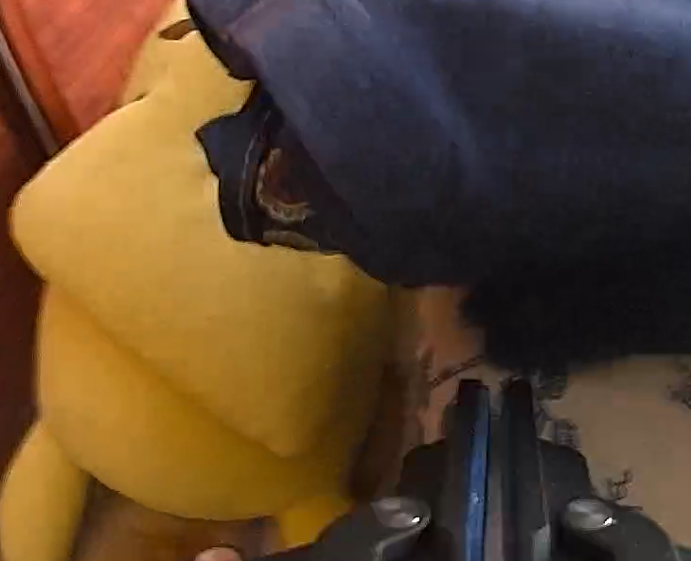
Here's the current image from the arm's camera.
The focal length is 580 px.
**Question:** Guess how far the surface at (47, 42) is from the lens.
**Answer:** approximately 53.5cm

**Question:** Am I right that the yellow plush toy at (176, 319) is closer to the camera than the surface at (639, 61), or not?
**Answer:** no

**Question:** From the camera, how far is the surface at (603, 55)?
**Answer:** approximately 8.9cm

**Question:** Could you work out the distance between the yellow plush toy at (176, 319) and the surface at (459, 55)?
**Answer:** approximately 17.4cm

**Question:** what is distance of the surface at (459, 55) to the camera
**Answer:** approximately 9.6cm

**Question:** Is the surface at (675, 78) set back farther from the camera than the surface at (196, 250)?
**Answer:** no

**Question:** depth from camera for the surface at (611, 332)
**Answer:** approximately 11.3cm

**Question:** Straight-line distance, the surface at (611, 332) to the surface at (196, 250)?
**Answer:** approximately 16.6cm

